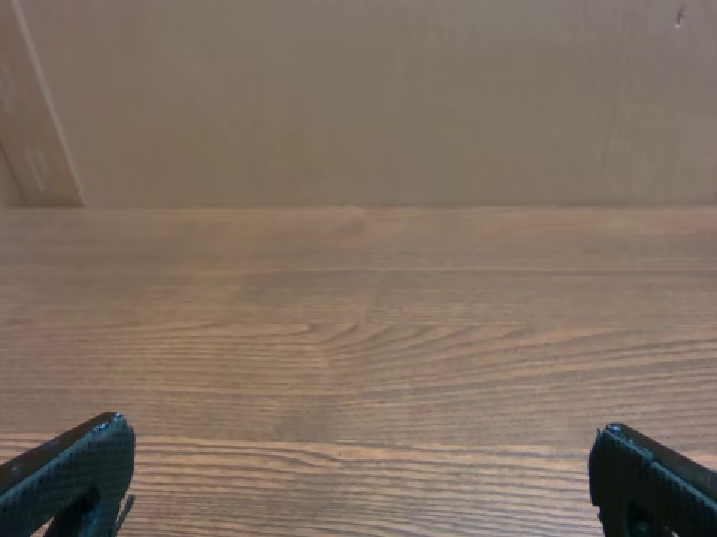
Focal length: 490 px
Question: Give me the range from the camera to the point at (245, 391).
(A) 34.3 cm (B) 18.6 cm (C) 63.3 cm (D) 116.6 cm
Answer: A

Question: Give me the range from the camera to the point at (504, 495).
(A) 14.6 cm (B) 26.4 cm (C) 8.1 cm (D) 4.5 cm
Answer: B

Question: Give me the range from the camera to the point at (460, 308).
(A) 41.7 cm (B) 83.4 cm
Answer: A

Question: Give me the range from the camera to the point at (171, 169).
(A) 36.9 cm (B) 61.4 cm
Answer: B

Question: Give me the range from the camera to the point at (99, 203).
(A) 64.7 cm (B) 43.7 cm
Answer: A

